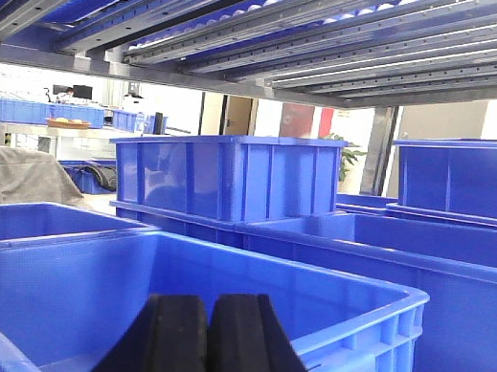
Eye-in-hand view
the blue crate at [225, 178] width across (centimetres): 14.7
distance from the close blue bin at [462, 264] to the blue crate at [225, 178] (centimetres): 40.1
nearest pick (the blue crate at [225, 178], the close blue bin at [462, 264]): close blue bin
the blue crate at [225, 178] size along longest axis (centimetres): 49.1
